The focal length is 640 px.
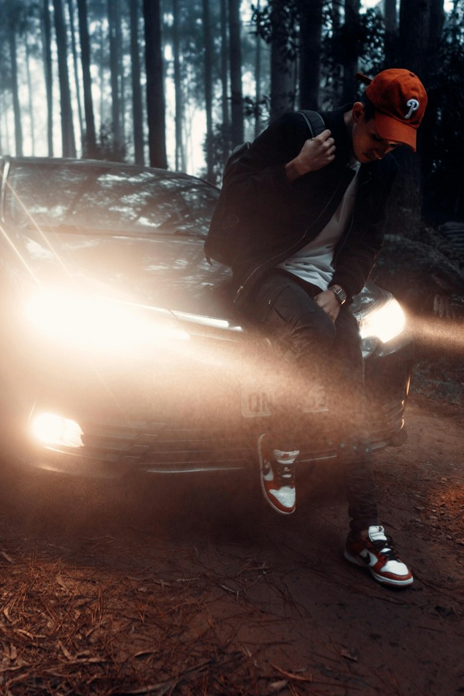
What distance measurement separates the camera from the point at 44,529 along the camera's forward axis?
2.74 m

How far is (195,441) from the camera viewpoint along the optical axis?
8.40 feet

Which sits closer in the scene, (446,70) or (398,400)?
(398,400)

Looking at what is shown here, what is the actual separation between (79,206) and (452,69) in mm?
7460

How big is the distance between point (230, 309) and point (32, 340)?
2.78 feet

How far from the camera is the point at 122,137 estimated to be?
3187cm

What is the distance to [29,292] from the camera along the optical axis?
108 inches

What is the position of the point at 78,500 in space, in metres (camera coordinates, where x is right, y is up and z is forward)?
(-0.71, -0.71, 2.98)

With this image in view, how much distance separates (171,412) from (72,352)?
0.45 metres

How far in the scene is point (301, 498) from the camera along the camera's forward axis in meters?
3.24

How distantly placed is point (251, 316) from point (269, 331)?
5.1 inches

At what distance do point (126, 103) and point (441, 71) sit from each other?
4123cm

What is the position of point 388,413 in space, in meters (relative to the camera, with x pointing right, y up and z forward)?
(0.76, -0.32, 3.06)

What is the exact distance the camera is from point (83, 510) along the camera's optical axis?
9.56 feet

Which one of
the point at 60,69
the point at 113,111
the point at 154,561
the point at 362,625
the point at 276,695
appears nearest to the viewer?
the point at 276,695

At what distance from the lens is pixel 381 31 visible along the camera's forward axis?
1054 centimetres

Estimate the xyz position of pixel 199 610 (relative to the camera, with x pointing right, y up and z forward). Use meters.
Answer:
(-0.11, -0.90, 2.17)

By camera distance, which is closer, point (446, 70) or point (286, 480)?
point (286, 480)

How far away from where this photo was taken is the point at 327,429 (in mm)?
2712

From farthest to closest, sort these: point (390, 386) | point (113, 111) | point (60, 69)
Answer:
point (113, 111) → point (60, 69) → point (390, 386)

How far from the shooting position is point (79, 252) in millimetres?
3243

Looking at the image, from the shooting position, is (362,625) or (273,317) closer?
(362,625)

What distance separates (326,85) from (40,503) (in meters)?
11.6
